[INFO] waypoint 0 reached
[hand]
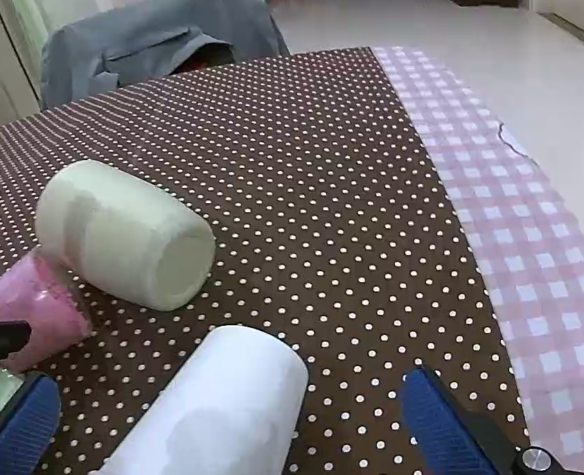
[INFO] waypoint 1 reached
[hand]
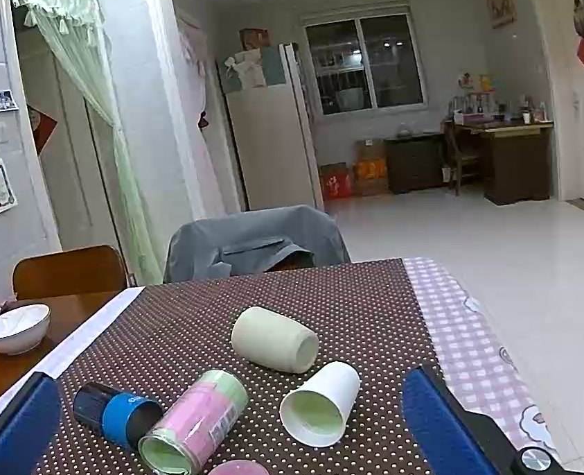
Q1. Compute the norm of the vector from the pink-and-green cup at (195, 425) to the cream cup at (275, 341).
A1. 17.3 cm

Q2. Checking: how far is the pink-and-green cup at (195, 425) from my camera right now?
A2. 38.0 cm

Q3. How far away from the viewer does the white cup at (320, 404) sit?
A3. 41.6 cm

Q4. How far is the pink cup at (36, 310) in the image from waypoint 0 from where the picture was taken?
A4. 19.0 cm

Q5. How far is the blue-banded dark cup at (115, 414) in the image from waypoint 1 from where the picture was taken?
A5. 40.4 cm

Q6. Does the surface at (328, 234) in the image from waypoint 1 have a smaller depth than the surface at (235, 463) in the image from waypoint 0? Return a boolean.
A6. false

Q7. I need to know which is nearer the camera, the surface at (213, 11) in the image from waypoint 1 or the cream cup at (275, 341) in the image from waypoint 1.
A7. the cream cup at (275, 341) in the image from waypoint 1

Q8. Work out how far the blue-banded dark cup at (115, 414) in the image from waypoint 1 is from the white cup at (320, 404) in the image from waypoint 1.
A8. 21.9 cm

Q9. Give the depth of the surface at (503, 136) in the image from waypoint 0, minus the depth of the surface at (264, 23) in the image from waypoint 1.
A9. -430.1 cm

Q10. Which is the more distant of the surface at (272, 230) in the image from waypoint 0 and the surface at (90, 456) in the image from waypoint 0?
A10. the surface at (272, 230) in the image from waypoint 0

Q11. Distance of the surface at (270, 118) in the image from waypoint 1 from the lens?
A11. 384.9 cm

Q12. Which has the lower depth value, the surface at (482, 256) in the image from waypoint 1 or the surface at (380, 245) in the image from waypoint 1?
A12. the surface at (482, 256) in the image from waypoint 1

